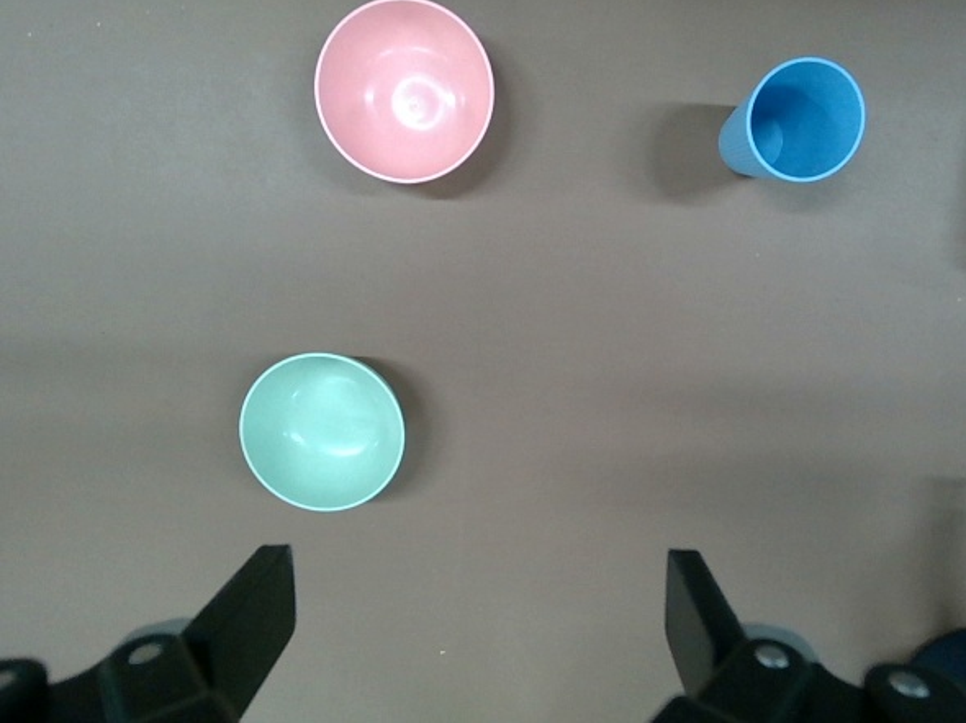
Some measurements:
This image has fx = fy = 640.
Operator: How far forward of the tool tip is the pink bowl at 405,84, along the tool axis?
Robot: Around 382 mm
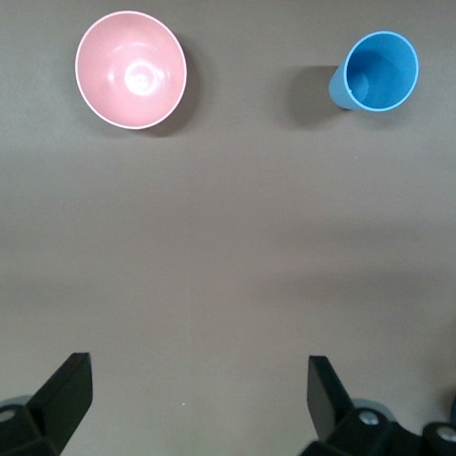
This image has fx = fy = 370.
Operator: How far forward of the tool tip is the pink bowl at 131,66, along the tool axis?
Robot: Around 350 mm
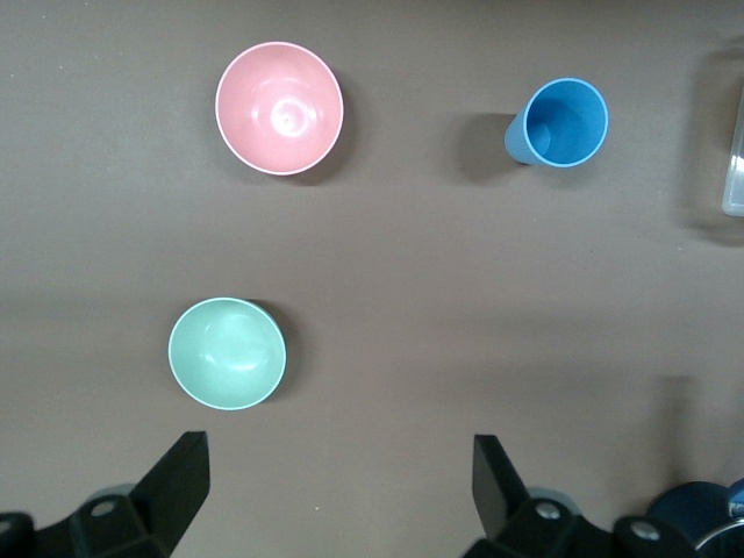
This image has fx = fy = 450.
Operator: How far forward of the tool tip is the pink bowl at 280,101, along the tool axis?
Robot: Around 379 mm
